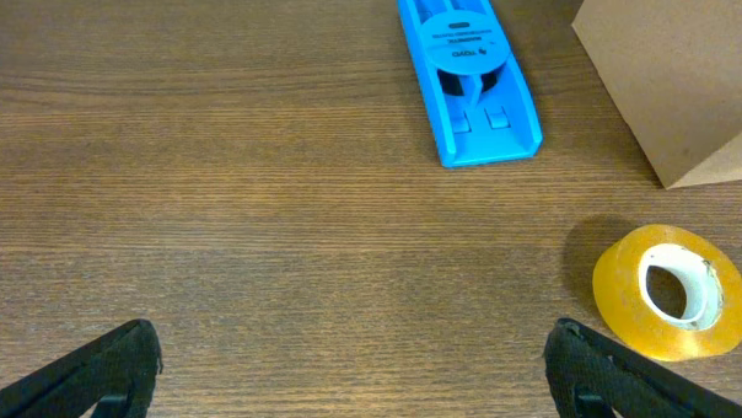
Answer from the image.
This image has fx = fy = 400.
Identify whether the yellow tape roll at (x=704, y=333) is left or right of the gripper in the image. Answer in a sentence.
To center on the yellow tape roll at (x=704, y=333), the arm must translate right.
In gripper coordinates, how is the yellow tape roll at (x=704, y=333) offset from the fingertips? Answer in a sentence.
In the end effector's own frame, reaching the yellow tape roll at (x=704, y=333) takes a move of 14.1 centimeters right, 4.7 centimeters down and 4.9 centimeters forward.
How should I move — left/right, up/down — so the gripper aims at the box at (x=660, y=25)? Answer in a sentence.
To line the gripper up with the box at (x=660, y=25), it should move 15.1 centimeters right and 6.3 centimeters up.
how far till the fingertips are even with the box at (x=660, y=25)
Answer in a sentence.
Along the tool axis, the box at (x=660, y=25) sits beyond the tool tip by 14.4 centimeters.
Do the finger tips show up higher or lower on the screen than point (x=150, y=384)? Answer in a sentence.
In the image, the finger tips appear higher than point (x=150, y=384).
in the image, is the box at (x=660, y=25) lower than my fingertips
No.
